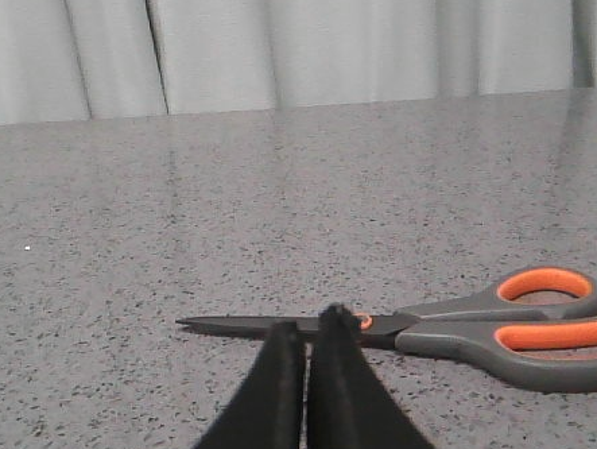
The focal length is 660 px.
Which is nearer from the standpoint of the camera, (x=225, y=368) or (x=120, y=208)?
(x=225, y=368)

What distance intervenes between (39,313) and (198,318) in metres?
0.081

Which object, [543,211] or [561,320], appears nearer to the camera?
[561,320]

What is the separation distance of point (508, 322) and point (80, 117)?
0.483m

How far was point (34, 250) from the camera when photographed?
38.6 centimetres

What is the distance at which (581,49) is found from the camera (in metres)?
0.655

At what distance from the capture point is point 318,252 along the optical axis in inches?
14.29

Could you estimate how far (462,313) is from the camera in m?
0.287

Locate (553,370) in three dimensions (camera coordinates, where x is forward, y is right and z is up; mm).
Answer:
(251, 94, -54)

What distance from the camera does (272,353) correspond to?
10.0 cm

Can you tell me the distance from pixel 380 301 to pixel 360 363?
22.1 cm

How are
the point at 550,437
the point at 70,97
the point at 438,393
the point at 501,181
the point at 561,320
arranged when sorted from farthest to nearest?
the point at 70,97, the point at 501,181, the point at 561,320, the point at 438,393, the point at 550,437

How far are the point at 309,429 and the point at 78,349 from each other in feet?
0.697

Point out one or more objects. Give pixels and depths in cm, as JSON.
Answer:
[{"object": "whole scissors", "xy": [469, 331], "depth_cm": 27.3}]

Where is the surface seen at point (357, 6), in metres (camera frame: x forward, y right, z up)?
(0.608, 0.055, 0.204)

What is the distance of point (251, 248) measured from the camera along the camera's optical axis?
1.221ft

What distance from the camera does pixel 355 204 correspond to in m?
0.420

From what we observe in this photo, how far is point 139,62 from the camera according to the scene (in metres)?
0.609
